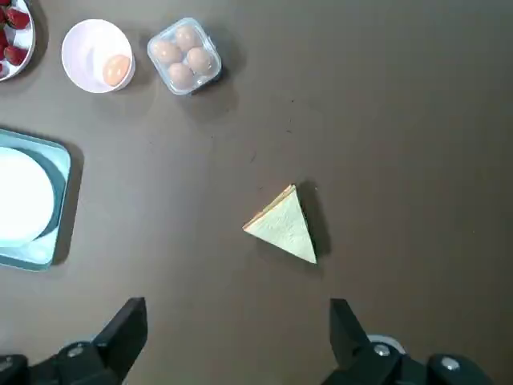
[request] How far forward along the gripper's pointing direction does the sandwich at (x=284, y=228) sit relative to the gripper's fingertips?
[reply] 39 cm.
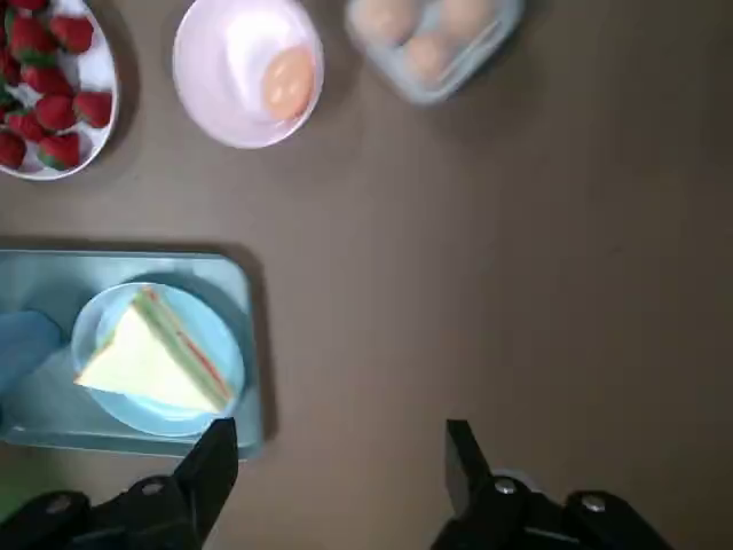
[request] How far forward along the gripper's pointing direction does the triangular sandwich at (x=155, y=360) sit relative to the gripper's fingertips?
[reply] 27 cm.
